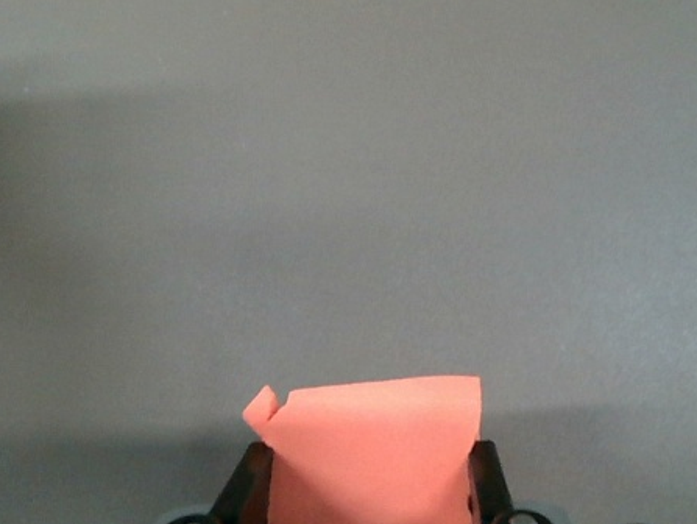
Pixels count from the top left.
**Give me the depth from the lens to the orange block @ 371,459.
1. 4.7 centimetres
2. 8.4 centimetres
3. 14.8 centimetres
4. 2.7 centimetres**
3. 14.8 centimetres

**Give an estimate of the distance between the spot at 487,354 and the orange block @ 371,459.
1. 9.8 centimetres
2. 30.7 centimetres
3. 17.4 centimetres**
1. 9.8 centimetres

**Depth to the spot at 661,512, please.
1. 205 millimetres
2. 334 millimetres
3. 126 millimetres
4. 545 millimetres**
1. 205 millimetres

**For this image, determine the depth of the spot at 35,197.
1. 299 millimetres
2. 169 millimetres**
1. 299 millimetres

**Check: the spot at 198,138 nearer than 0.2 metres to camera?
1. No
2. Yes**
1. No

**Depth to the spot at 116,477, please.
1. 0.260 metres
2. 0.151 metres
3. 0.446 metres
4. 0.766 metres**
1. 0.260 metres

